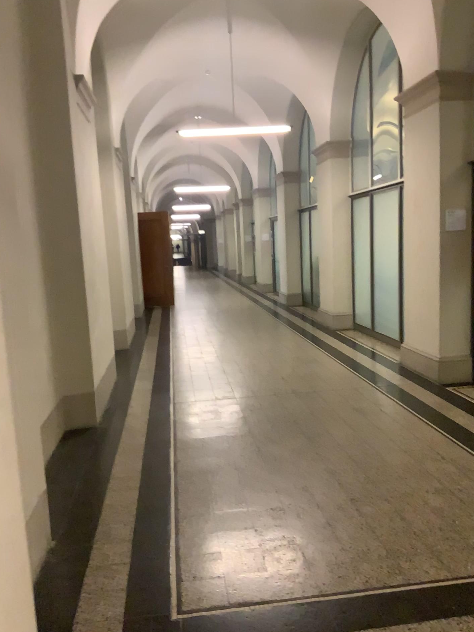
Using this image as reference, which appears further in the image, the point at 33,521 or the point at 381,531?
the point at 381,531

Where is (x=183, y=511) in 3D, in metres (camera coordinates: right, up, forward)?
(-0.30, -1.10, 3.01)

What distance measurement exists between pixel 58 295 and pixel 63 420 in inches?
41.3

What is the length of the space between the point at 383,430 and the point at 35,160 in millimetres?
3467

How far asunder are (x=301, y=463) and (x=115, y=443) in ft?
4.81

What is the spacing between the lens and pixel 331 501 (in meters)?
3.06

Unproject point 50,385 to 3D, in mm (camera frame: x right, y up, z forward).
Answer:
(-1528, -574, 4378)

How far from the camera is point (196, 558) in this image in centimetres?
257

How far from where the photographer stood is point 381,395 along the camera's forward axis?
16.2 ft

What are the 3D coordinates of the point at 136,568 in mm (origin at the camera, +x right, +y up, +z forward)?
(-472, -1181, 2507)

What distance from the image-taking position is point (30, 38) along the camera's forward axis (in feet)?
13.6

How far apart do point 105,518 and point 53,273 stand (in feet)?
7.32

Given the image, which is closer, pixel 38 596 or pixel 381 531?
pixel 38 596

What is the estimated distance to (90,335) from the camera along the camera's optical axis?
15.4 ft

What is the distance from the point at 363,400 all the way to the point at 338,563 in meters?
2.45

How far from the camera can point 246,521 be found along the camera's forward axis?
9.45ft

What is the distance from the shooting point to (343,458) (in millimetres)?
3621

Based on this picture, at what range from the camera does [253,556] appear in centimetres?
257

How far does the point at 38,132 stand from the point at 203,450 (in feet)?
9.21

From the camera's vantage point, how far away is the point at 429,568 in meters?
2.41
